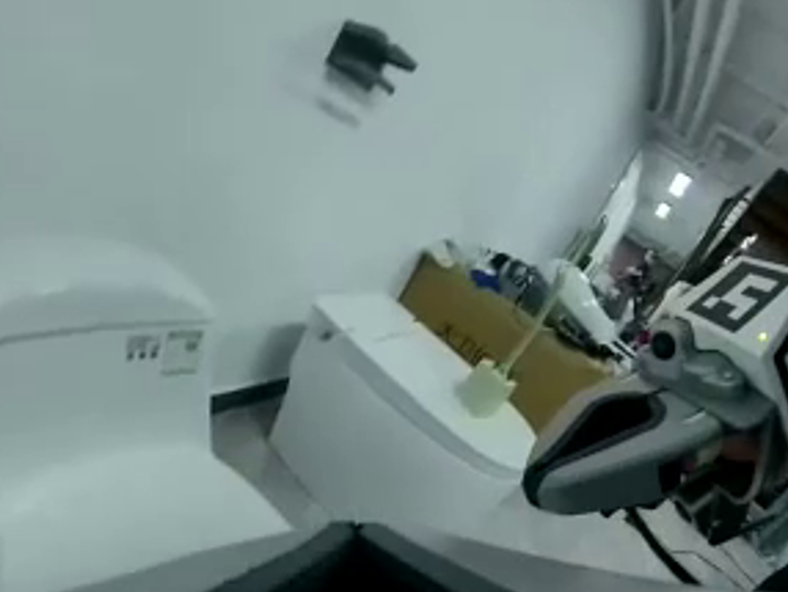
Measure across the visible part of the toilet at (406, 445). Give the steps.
Actual size: about 63.4 cm
Edge pixels: (302, 345), (481, 517)
Size in the image = sqrt((481 - 302)^2 + (517 - 345)^2) = 248 px
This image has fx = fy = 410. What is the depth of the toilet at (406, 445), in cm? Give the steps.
Depth = focal length * actual size / size in the image = 410 * 63.4 / 248 = 104.8 cm
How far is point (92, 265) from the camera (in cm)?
44.8
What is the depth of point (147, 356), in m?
0.522
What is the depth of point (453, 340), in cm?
161.4
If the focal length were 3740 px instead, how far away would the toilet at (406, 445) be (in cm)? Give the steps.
Depth = focal length * actual size / size in the image = 3740 * 63.4 / 248 = 956.1 cm
